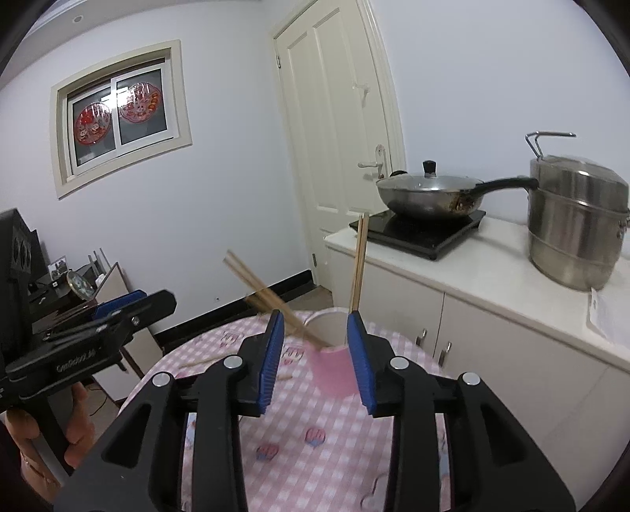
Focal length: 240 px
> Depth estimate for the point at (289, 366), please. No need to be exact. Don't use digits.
thirty-eight centimetres
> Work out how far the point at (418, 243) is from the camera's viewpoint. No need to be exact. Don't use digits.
forty-nine centimetres
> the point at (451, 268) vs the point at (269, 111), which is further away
the point at (269, 111)
